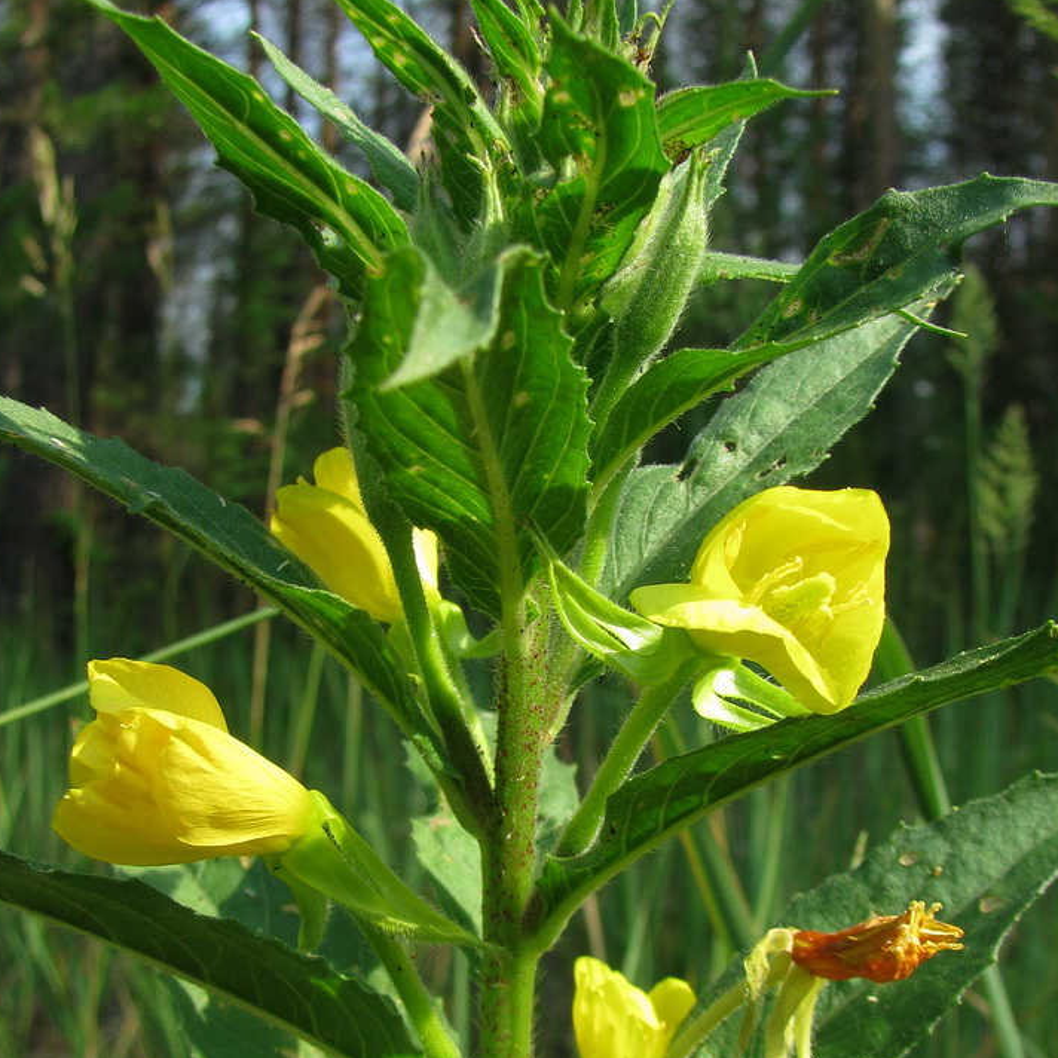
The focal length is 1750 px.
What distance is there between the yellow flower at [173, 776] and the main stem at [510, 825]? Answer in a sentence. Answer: A string stretched from the yellow flower at [173, 776] to the main stem at [510, 825] would measure 4.1 cm.
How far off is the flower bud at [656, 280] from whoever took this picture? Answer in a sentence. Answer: From where the picture was taken, the flower bud at [656, 280] is about 20.3 cm away.
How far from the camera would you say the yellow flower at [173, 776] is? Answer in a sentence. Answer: The yellow flower at [173, 776] is at a depth of 19.9 cm.
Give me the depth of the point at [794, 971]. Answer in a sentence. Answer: The photo places the point at [794, 971] at a depth of 20.4 cm.
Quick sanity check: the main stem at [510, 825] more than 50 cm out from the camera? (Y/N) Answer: N
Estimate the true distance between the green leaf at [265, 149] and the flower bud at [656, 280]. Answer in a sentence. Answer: A string stretched from the green leaf at [265, 149] to the flower bud at [656, 280] would measure 4.6 cm.
